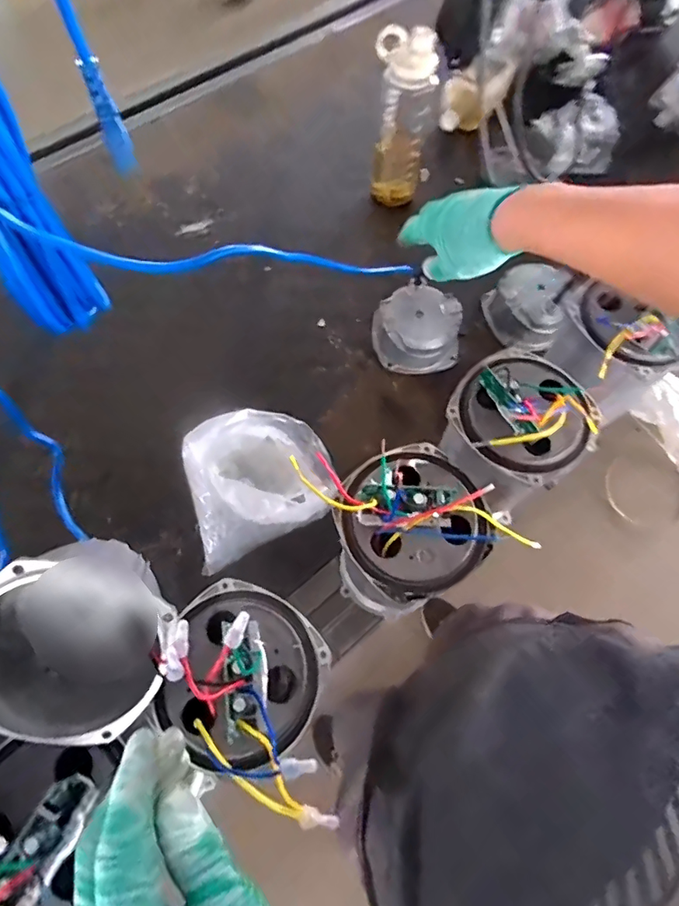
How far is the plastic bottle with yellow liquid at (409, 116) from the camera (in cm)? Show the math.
Edges: (407, 28), (401, 205)
Actual size ≈ 30.1 cm
Size in pixels = sqrt((407 - 401)^2 + (205 - 28)^2) = 177 px
Focal length ≈ 480 px
Distance = focal length * actual size / size in pixels = 480 * 30.1 / 177 = 81.6 cm
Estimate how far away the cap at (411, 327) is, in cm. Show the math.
Edges: (412, 280), (412, 375)
Actual size ≈ 14.6 cm
Size in pixels = 375 - 280 = 95 px
Distance = focal length * actual size / size in pixels = 480 * 14.6 / 95 = 73.8 cm
